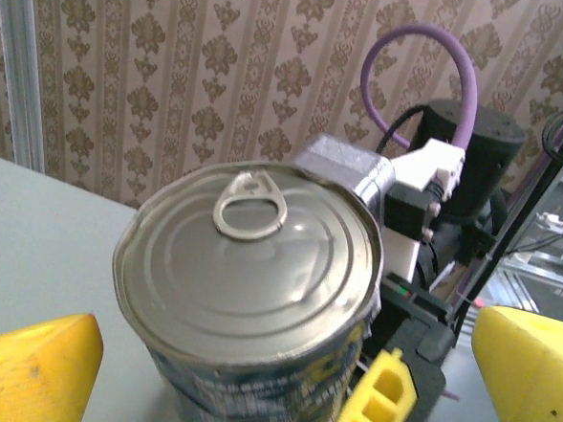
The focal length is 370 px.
<question>My fingers vs the metal-topped can: how far apart, left to right? In centimeters, please. Round it. Reply in plain English.</question>
<answer>Best guess: 1 centimetre left.</answer>
<question>How much distance separates the camera from the metal-topped can? In centimeters, please. Round it. Reply in plain English.</question>
<answer>Its depth is about 9 centimetres.</answer>
